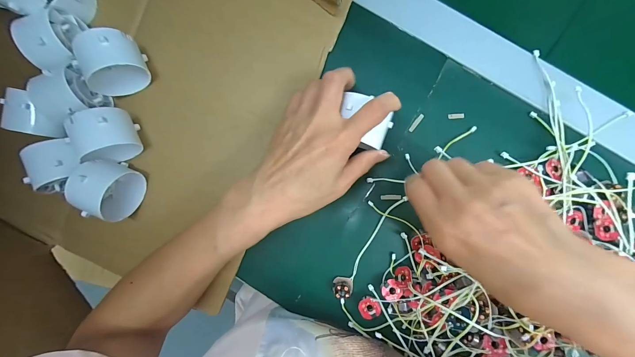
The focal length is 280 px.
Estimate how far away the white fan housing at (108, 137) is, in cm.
25.1
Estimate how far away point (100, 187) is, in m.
0.235
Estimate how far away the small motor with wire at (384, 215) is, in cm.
27.0
